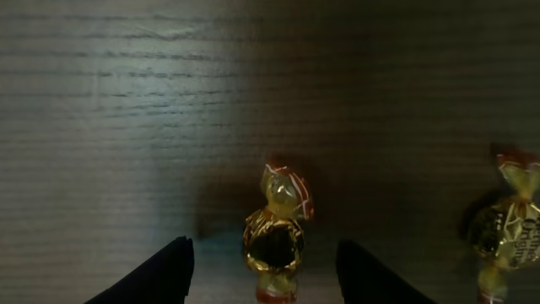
**left/right distance from the fingertips to the gold candy at pixel (274, 241)**
right 0.2 cm

